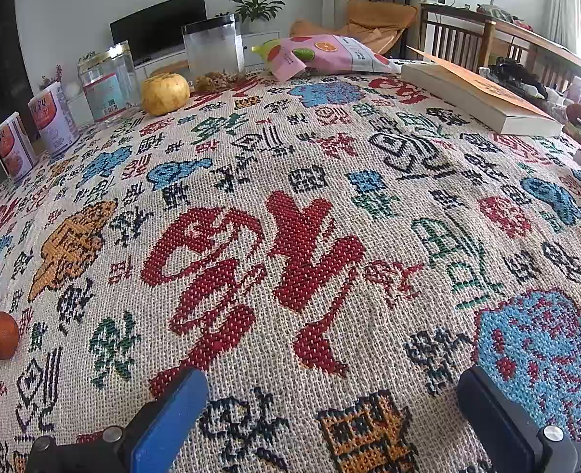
[INFO] larger camera distance pixel (273, 397) or pixel (320, 158): pixel (320, 158)
[INFO] viewer distance to pixel (182, 122): 31.8 cm
[INFO] camera depth of pixel (508, 305): 11.3 cm
